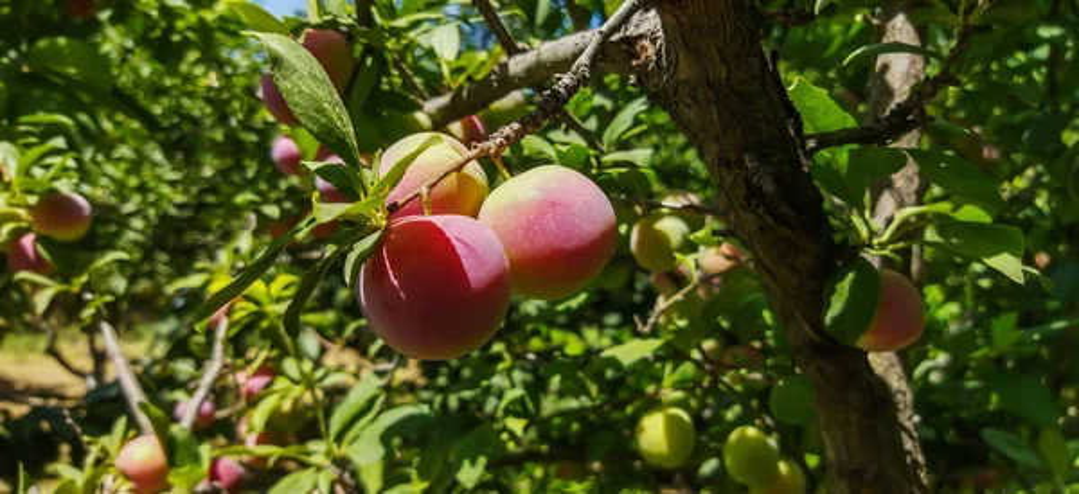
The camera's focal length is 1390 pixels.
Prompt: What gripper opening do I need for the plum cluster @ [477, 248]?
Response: 89 mm

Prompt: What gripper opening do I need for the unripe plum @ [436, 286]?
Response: 48 mm

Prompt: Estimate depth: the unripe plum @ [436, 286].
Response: 450 mm

